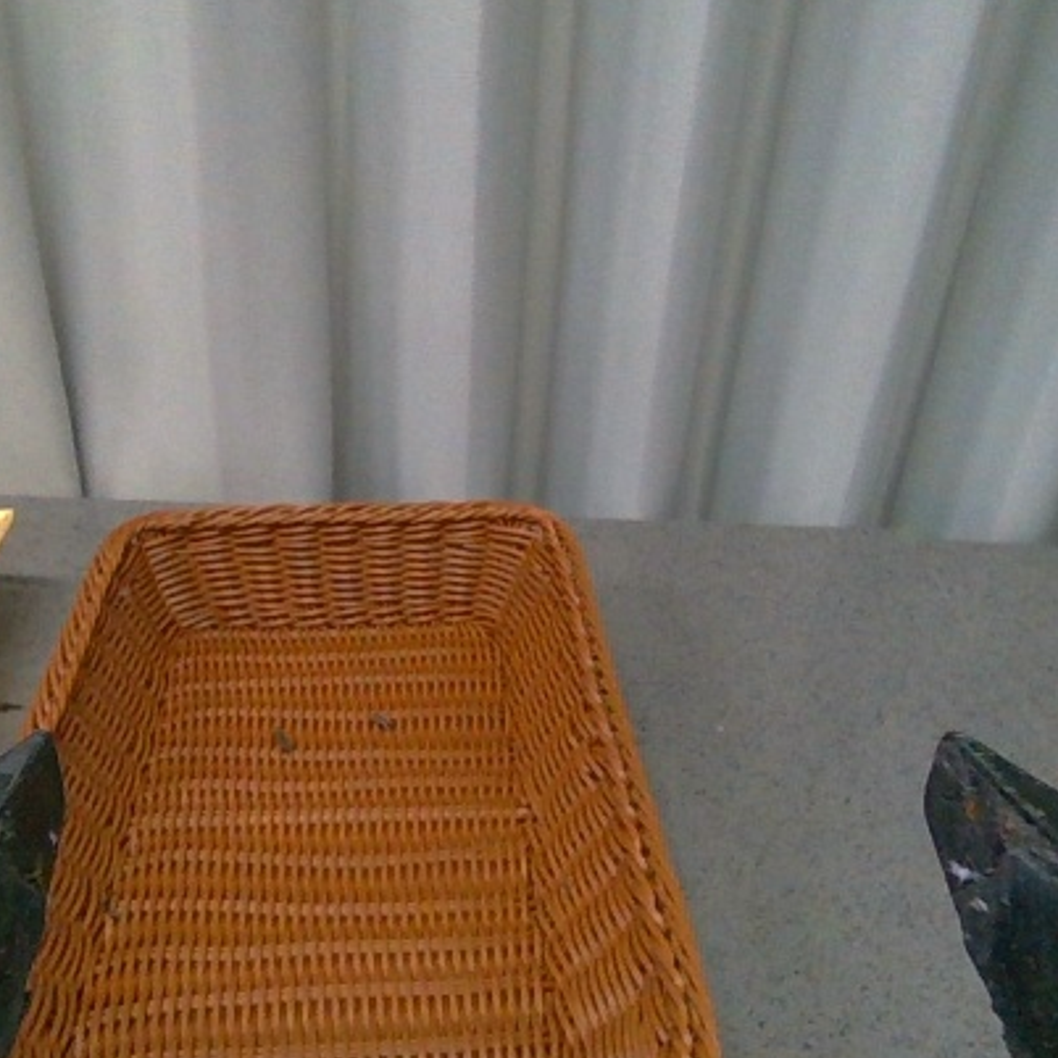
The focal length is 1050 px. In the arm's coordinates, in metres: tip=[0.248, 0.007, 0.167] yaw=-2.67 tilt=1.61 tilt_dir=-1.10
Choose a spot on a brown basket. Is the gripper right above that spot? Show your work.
Brown basket: pixel (338, 880)
Where the gripper would land: below the picture
Offset right in the picture ≈ -0.036 m
Offset up in the picture ≈ 0.223 m
Picture right, in the arm's axes = (cos(yaw), sin(yaw)) = (cos(-2.67), sin(-2.67)) = (-0.891, -0.454)
Picture up, in the arm's axes = (-sin(yaw), cos(yaw)) = (0.454, -0.891)
Move = offset right * picture right + offset up * picture up = -0.036 * (-0.891, -0.454) + 0.223 * (0.454, -0.891) = (0.133, -0.182) m
Target = tip + move = (0.248, 0.007) + (0.133, -0.182) = (0.381, -0.175) m
Length of the move = sqrt(0.133^2 + (-0.182)^2) = 0.225 m
Lined up (within 0.02 m)? 0.225 >= 0.02, so no
